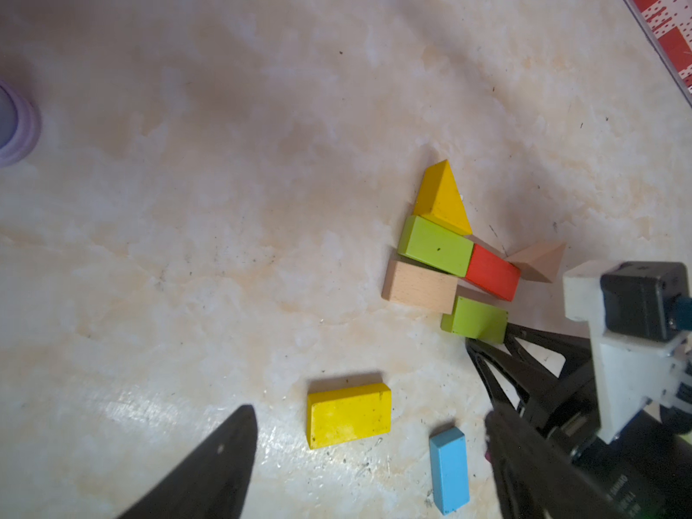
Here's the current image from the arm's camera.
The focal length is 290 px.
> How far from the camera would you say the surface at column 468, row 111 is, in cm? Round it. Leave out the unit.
25
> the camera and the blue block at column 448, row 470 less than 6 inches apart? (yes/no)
no
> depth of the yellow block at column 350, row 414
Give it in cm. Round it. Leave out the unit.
21
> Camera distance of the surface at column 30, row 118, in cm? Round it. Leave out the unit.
16
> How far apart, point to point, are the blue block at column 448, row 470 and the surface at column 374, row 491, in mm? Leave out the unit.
63
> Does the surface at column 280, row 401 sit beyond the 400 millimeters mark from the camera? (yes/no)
no
